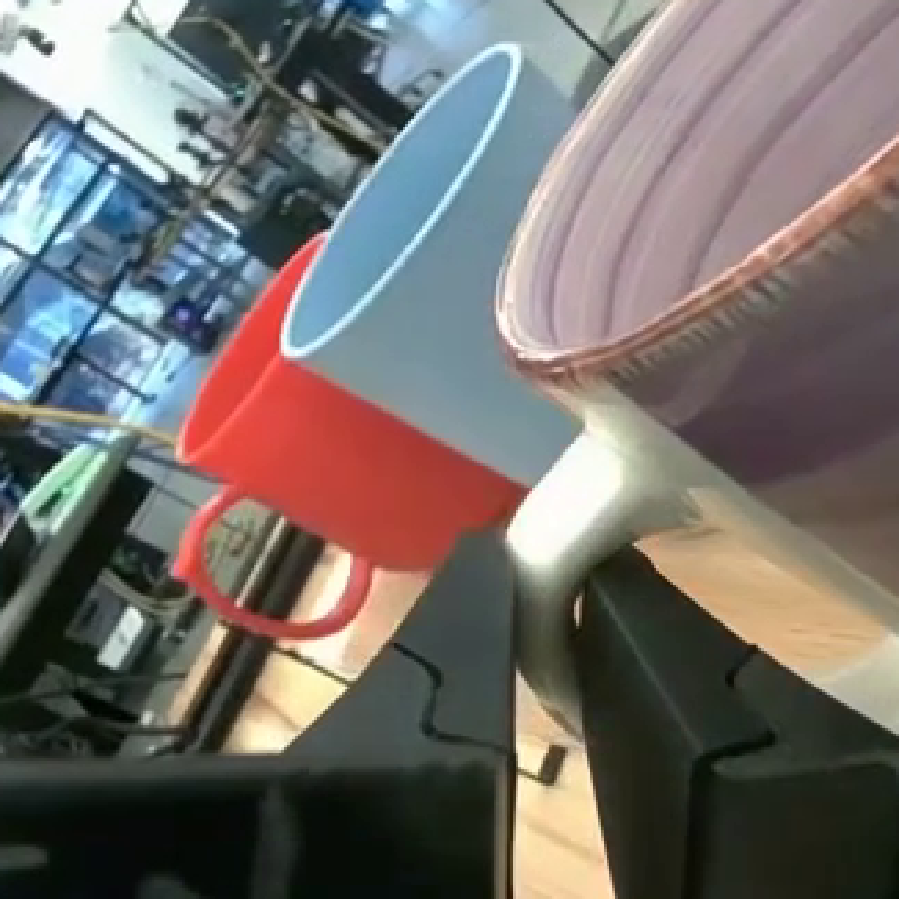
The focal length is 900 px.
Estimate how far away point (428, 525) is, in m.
0.286
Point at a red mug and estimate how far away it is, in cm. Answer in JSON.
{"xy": [307, 453], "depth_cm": 26.3}
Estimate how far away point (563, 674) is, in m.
0.096
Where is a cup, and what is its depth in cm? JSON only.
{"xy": [387, 332], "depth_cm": 16.9}
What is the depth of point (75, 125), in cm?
458.9
